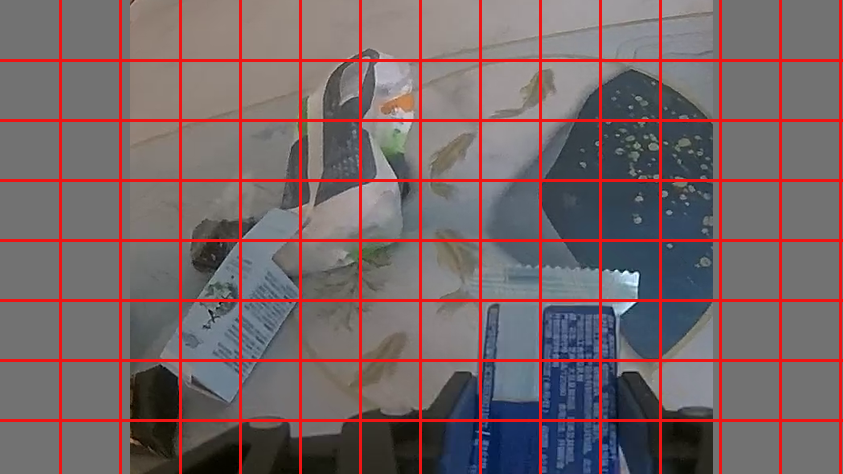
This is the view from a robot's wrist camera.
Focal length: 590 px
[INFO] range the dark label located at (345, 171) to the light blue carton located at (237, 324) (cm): 8.9
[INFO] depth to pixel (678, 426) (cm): 9.1
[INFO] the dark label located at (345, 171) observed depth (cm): 27.8
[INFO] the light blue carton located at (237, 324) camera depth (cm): 27.9
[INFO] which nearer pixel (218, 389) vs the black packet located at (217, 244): pixel (218, 389)
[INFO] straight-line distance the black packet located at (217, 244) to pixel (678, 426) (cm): 27.5
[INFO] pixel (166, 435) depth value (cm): 27.2
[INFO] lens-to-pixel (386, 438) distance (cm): 8.8
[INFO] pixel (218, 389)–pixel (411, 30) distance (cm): 30.5
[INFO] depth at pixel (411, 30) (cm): 45.1
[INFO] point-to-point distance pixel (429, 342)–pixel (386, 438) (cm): 18.2
